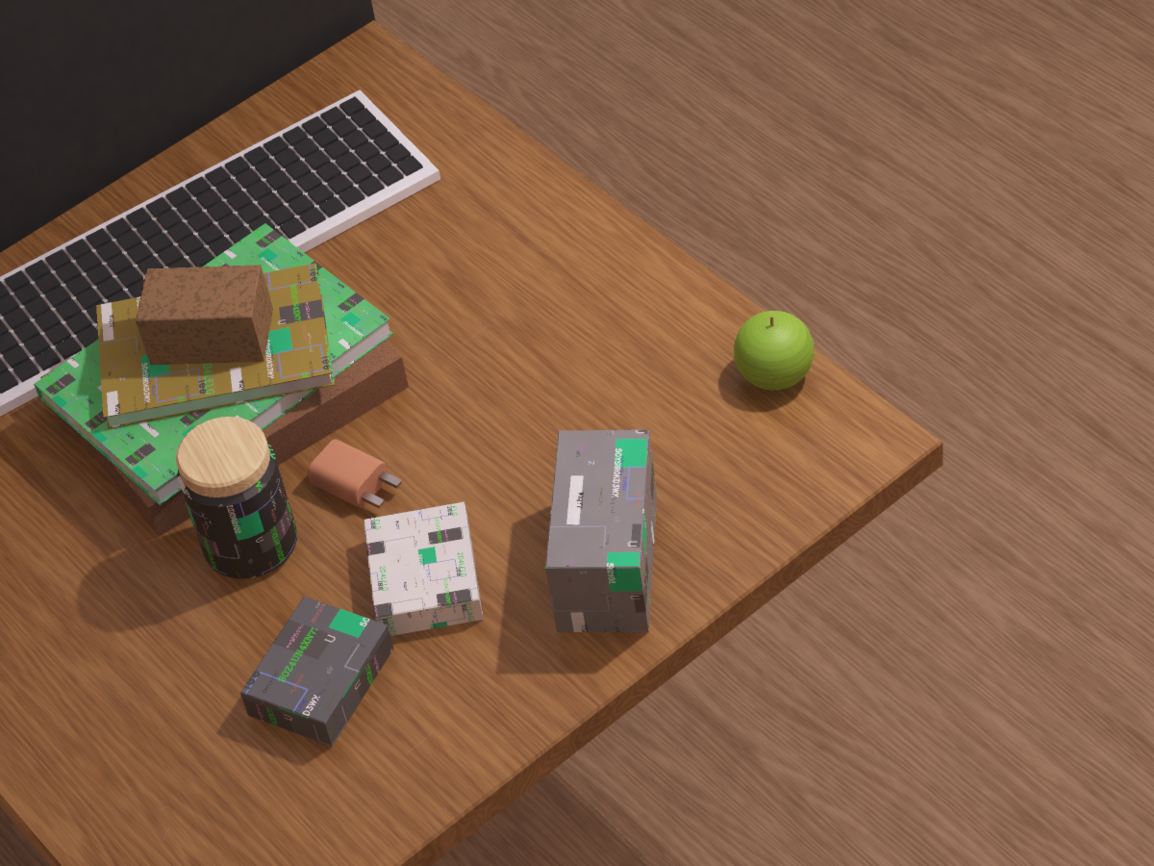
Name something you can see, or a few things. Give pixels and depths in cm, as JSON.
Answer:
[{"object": "box", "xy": [422, 569], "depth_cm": 185.9}]

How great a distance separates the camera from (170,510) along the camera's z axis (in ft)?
6.321

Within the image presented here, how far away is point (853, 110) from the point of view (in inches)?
119.77

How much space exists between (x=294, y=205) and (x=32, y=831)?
600 millimetres

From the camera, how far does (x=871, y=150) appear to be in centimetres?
299.5

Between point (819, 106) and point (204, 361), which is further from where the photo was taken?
point (819, 106)

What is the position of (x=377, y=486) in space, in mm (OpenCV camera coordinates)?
(-151, 40, 1940)

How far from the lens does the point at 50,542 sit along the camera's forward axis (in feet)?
6.379

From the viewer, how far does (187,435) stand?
6.071 ft

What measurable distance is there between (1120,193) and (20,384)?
4.562ft

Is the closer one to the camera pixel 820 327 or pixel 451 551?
pixel 451 551

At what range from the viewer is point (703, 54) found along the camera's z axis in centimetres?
313.2

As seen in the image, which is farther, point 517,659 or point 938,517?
point 938,517

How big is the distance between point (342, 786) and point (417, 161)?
23.70 inches

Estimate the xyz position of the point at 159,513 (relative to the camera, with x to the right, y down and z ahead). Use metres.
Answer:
(-0.312, 0.060, 1.921)

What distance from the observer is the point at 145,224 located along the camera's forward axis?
2.133 meters

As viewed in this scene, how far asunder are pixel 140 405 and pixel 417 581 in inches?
10.27

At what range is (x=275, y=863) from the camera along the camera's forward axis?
1.741 m
